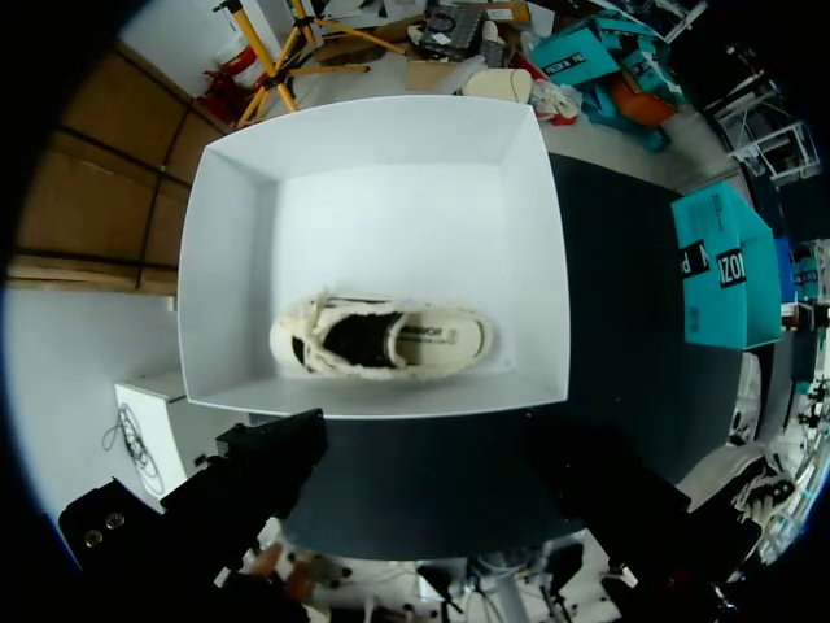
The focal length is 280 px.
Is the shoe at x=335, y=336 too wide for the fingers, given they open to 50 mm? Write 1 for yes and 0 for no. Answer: 1
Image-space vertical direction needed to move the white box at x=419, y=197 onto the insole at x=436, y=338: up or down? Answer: Down
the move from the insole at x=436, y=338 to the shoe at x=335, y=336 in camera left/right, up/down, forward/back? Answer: Left by 109 mm, then up by 3 mm, then back by 30 mm
